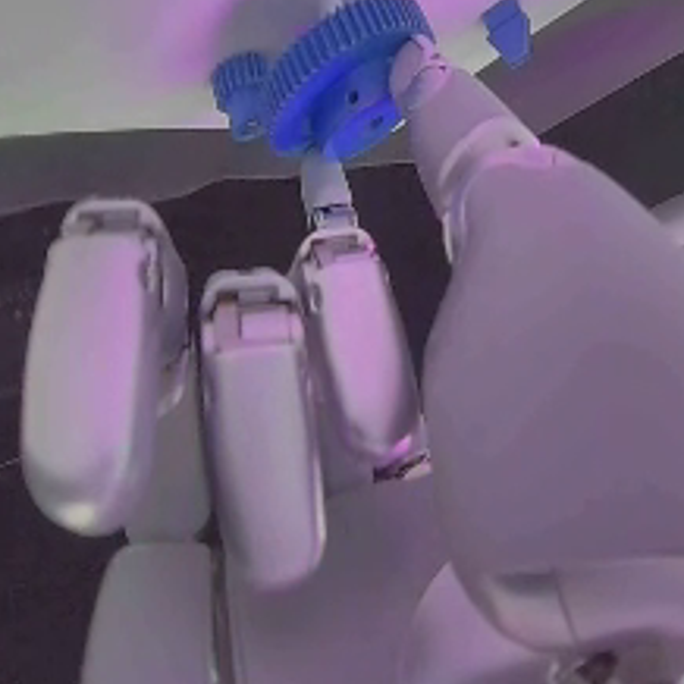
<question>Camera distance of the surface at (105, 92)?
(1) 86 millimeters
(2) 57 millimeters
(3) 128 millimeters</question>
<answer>3</answer>
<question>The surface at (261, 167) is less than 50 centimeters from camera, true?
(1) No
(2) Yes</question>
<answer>2</answer>
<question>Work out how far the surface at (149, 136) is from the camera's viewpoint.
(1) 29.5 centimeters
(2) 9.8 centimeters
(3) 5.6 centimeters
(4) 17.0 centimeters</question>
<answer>4</answer>
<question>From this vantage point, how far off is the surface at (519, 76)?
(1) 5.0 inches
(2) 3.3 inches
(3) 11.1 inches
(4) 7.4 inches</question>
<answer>3</answer>
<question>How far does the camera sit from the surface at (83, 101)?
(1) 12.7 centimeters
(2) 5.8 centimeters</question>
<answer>1</answer>
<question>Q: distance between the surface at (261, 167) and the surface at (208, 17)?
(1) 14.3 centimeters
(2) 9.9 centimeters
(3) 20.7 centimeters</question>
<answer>1</answer>
